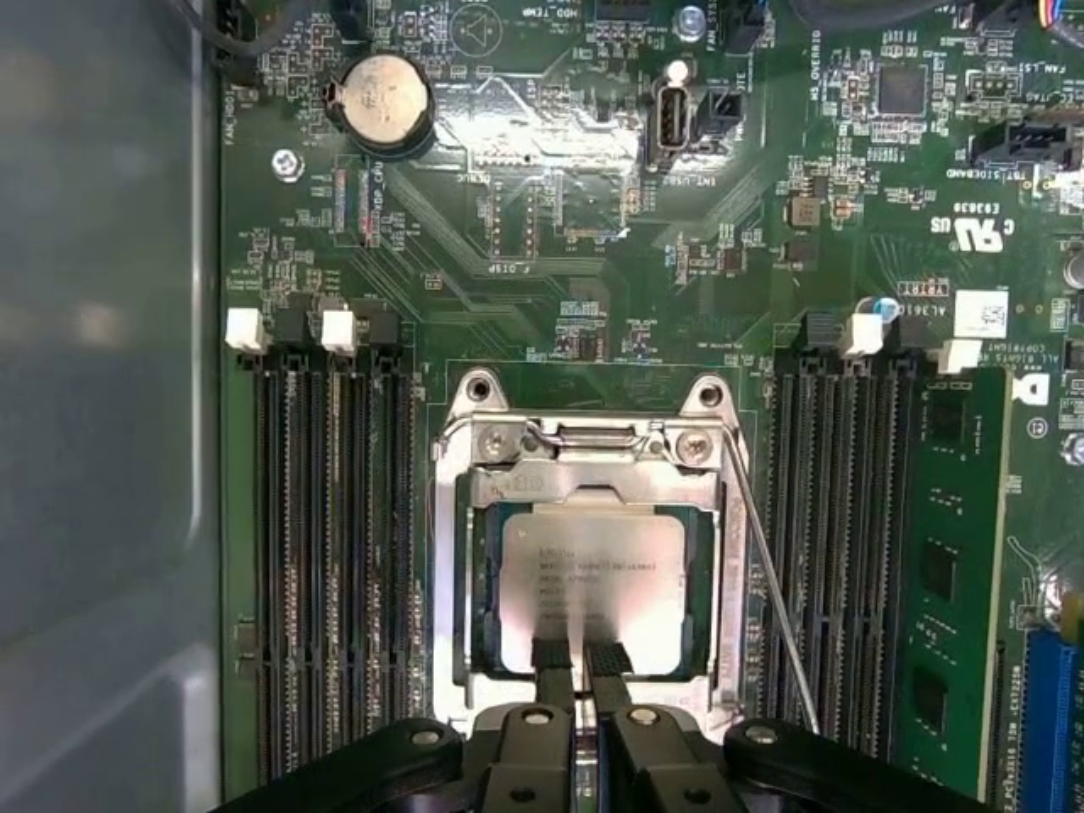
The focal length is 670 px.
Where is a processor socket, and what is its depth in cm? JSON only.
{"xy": [588, 525], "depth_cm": 15.8}
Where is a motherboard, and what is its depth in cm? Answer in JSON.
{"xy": [573, 261], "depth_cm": 16.3}
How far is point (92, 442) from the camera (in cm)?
12.1
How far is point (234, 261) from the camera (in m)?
0.162
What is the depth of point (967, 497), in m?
0.142
